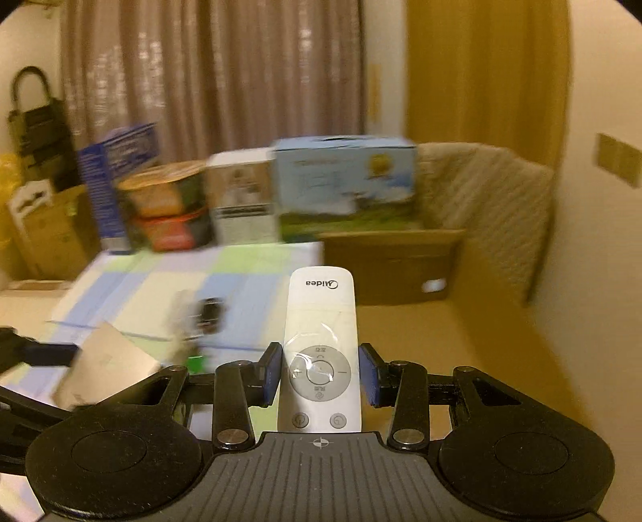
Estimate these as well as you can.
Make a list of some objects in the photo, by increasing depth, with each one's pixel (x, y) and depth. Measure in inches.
1. small black object: [173, 445]; 2.0 in
2. small black object: [209, 320]; 16.8 in
3. open cardboard box: [431, 299]; 18.1 in
4. instant noodle bowl: [177, 189]; 20.5 in
5. blue box: [124, 152]; 21.2 in
6. white box: [238, 185]; 21.8 in
7. blue box: [347, 183]; 21.9 in
8. instant noodle bowl: [194, 230]; 23.4 in
9. beige quilted chair: [503, 200]; 25.5 in
10. brown curtain: [212, 76]; 47.0 in

